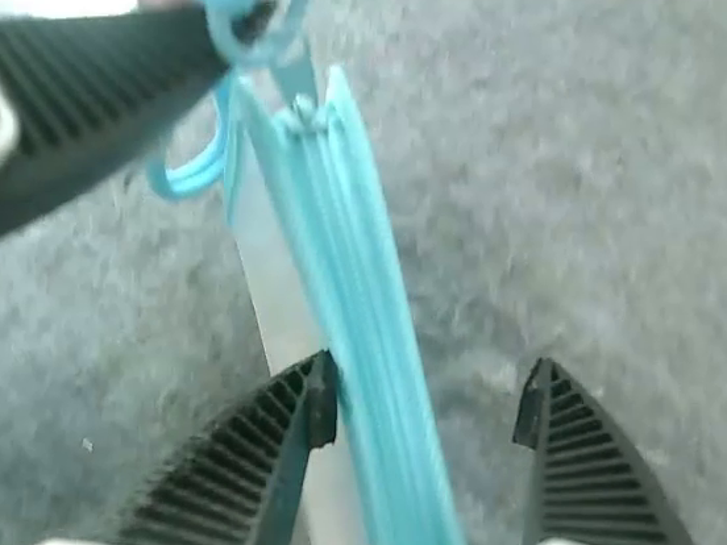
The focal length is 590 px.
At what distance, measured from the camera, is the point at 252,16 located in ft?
0.33

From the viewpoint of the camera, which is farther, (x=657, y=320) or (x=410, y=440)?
(x=657, y=320)

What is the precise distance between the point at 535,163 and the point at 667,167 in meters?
0.07

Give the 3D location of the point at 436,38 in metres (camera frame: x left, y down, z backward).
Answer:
(-0.036, -0.115, -0.294)

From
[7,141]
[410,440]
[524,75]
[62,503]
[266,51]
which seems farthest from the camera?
[524,75]

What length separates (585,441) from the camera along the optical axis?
3.94 inches

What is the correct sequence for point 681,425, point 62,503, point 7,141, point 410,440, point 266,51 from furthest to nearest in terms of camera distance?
point 681,425 > point 62,503 > point 410,440 > point 266,51 > point 7,141

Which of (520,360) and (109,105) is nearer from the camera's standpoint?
(109,105)

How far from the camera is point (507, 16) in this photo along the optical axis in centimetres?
30.2

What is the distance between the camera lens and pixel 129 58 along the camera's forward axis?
3.53 inches

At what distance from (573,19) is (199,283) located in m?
0.23

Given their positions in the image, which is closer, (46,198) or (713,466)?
(46,198)

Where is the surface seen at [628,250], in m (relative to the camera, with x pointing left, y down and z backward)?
(-0.124, -0.010, -0.274)

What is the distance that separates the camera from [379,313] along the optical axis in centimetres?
13.4

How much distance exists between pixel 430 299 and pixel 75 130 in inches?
7.62

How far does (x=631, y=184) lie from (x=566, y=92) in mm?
56

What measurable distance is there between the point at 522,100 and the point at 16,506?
27.6 centimetres

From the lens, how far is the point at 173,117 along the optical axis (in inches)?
3.71

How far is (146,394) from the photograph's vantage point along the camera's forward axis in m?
0.24

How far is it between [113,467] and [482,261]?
17.2 centimetres

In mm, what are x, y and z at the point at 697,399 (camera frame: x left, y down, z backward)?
(-147, 56, -257)

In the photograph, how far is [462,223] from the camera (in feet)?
0.88

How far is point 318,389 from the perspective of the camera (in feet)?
0.40
